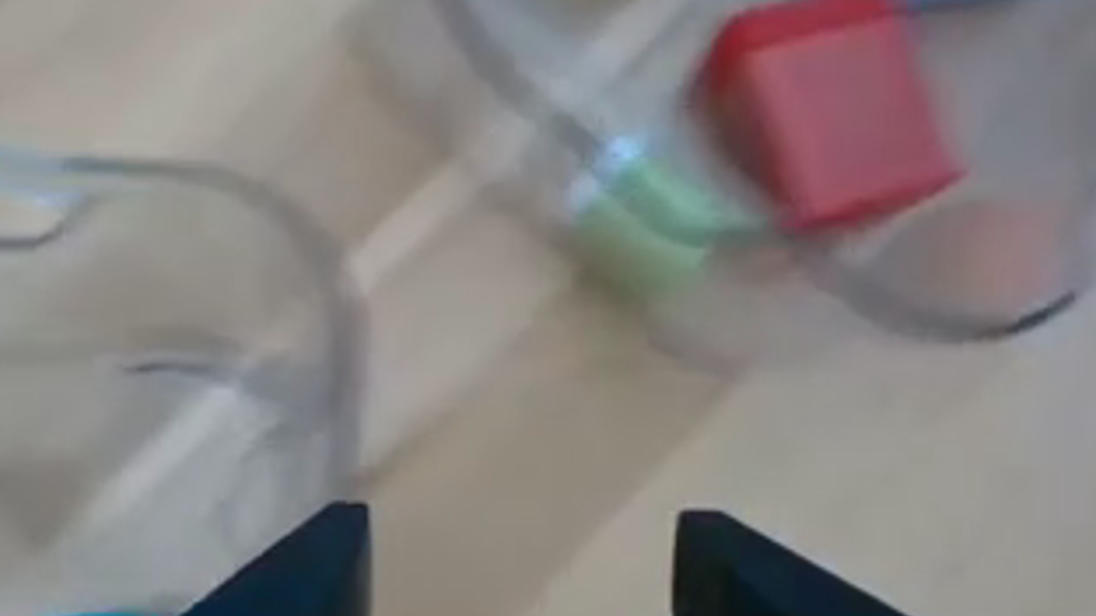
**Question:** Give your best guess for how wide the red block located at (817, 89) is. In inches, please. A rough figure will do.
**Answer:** 2 in

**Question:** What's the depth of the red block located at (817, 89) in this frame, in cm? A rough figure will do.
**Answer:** 29 cm

